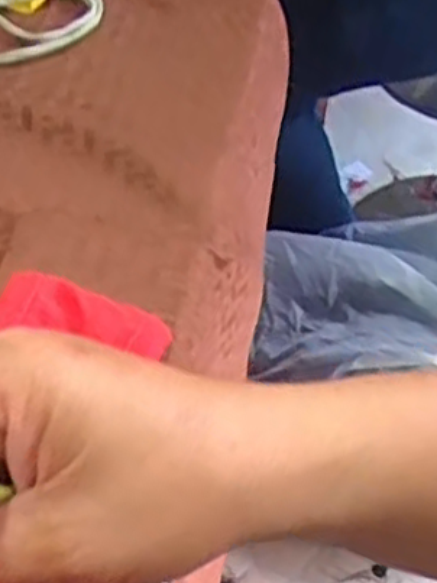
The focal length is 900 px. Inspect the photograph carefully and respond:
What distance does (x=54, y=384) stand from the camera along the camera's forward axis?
0.20 m

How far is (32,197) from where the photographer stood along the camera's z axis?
0.53 metres

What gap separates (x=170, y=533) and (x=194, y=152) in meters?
0.38

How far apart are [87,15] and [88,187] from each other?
197 millimetres

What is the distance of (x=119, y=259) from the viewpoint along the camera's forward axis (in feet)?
1.57

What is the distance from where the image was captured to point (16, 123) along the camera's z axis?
57.5 centimetres

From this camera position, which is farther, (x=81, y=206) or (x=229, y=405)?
(x=81, y=206)

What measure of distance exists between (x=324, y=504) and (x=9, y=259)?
28.8cm

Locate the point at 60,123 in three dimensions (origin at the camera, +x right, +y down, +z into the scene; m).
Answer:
(-0.094, -0.099, 0.579)

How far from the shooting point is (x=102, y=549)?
0.20 metres

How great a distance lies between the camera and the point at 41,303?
41.6 centimetres

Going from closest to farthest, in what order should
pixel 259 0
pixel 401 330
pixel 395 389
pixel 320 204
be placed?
1. pixel 395 389
2. pixel 259 0
3. pixel 401 330
4. pixel 320 204

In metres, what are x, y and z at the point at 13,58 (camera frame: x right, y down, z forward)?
(-0.131, -0.148, 0.634)

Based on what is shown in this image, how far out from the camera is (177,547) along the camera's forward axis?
0.689 ft

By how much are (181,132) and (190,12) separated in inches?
5.93

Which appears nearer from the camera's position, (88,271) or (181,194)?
(88,271)

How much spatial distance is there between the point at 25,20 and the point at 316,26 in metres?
0.56

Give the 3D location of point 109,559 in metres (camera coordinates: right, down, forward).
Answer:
(-0.025, 0.061, 0.204)

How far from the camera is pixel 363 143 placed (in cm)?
177.3

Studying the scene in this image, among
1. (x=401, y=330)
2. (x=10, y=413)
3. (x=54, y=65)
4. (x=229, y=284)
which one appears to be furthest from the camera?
(x=401, y=330)

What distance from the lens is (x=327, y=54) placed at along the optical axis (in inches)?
45.82

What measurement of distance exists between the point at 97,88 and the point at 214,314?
6.96 inches
